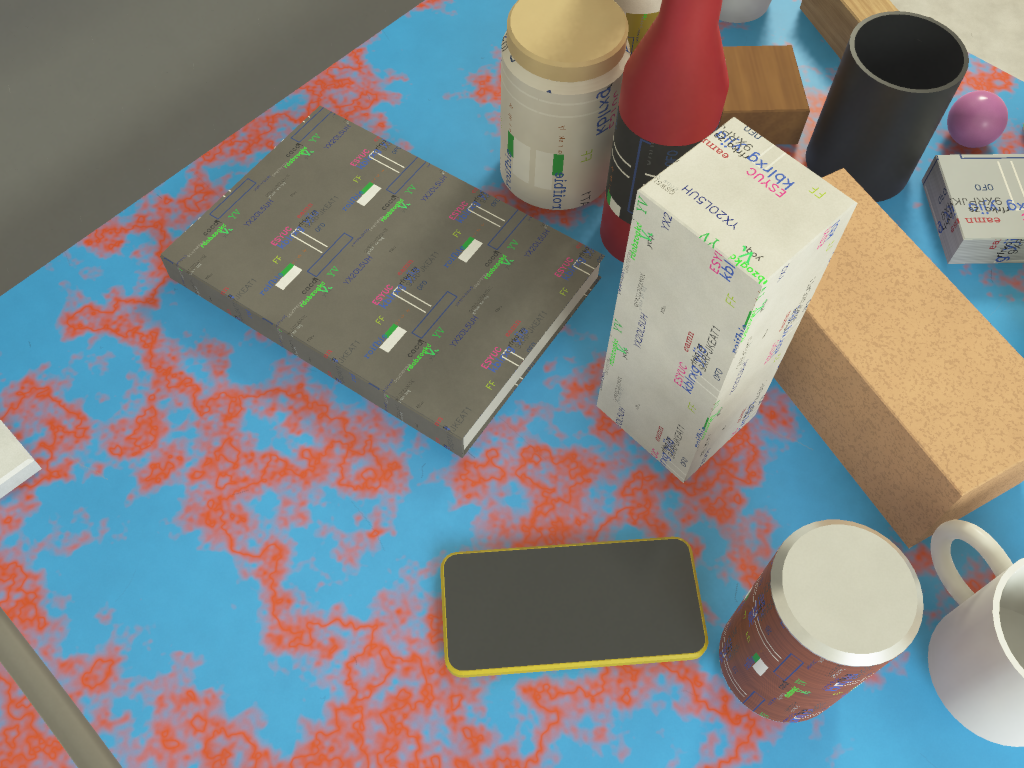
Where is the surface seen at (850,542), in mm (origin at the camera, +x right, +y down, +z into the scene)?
(150, 70, 439)

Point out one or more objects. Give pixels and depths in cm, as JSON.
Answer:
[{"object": "ball", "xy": [977, 119], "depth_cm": 69.5}]

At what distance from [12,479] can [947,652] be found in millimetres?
521

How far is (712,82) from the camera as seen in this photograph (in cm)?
53.9

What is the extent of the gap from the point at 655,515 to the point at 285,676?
0.22m

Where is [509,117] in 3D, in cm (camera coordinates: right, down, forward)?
(-0.2, -17.0, 63.3)

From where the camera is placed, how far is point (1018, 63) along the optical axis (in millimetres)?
1983

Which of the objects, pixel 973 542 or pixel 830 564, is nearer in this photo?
pixel 830 564

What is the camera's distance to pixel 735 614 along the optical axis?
50.5cm

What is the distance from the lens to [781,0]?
0.80 meters

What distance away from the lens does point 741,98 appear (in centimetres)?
69.8

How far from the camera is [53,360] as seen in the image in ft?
2.03

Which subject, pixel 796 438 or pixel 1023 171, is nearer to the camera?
pixel 796 438

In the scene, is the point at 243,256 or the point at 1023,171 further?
the point at 1023,171

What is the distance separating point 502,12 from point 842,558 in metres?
0.54

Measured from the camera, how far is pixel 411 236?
644 millimetres

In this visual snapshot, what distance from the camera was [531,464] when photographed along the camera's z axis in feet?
1.94

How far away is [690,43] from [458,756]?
38.8 cm
